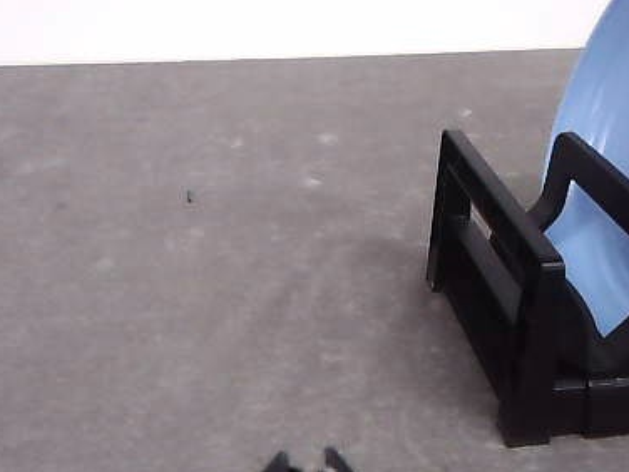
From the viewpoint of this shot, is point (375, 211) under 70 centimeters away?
Yes.

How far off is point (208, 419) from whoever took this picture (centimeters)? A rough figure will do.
29 centimeters from the camera.

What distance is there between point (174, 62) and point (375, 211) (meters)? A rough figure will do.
Somewhere around 0.34 meters.

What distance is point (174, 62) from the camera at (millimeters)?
Point (174, 62) sits about 709 millimeters away.

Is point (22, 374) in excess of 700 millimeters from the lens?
No.

